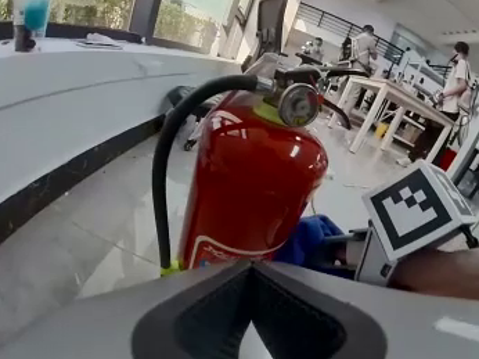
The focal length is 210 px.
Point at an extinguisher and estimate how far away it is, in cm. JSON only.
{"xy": [259, 167], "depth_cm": 15.8}
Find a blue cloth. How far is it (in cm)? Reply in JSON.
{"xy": [314, 229], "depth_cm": 22.1}
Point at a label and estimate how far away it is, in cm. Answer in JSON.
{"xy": [211, 251], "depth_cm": 19.9}
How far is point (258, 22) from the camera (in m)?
1.604
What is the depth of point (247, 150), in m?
0.159
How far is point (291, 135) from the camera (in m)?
0.168
